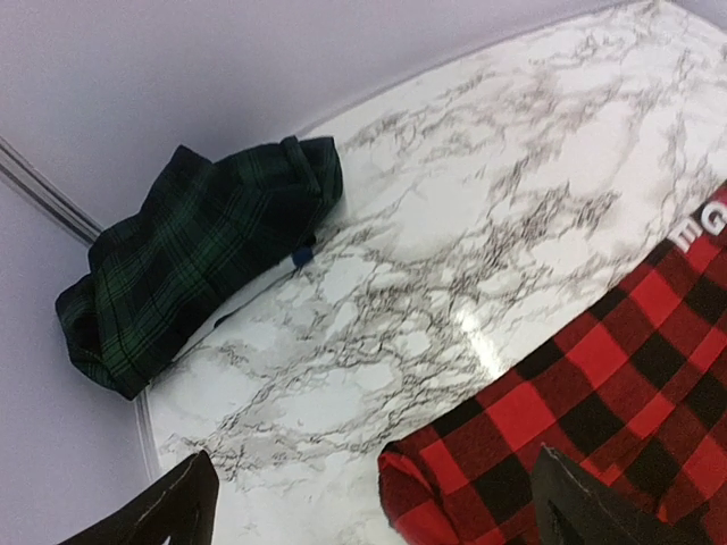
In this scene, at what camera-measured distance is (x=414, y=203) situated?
1.270 feet

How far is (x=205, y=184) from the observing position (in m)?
0.366

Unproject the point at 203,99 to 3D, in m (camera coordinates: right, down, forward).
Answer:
(-0.215, -0.233, 0.425)

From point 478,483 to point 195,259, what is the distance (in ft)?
1.013

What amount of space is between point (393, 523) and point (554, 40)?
656 mm

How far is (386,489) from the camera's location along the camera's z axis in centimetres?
24.8

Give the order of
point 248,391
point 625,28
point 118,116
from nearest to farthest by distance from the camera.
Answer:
point 248,391 < point 118,116 < point 625,28

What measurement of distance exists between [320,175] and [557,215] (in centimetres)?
24.6

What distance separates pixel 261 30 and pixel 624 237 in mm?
463

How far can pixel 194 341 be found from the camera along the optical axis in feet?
1.214

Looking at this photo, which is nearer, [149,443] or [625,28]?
[149,443]

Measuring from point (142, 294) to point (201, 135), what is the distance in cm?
24.3

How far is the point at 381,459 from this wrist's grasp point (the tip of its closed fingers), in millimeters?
186

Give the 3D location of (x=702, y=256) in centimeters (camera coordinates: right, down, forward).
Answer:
(30.5, -2.2, 26.0)

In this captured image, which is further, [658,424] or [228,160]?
[228,160]

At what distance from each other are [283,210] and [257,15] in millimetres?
260

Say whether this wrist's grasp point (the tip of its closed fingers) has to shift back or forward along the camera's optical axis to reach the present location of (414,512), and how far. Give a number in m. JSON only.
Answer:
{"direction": "forward", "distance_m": 0.141}

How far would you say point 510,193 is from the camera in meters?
0.361

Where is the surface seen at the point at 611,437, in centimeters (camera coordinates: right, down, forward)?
(17.5, 11.4, 22.4)

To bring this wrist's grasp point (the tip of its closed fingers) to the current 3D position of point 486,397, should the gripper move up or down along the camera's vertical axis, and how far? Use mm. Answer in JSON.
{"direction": "down", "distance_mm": 35}

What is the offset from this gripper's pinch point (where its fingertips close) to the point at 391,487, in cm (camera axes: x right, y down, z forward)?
(1.4, 9.5, 15.4)

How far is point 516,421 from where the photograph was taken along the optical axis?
0.252 m

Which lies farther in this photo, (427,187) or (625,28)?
(625,28)

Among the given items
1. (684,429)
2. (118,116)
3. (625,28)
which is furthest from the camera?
(625,28)

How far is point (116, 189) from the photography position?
456 mm

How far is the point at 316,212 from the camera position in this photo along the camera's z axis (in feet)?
1.172

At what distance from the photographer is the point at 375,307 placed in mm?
344
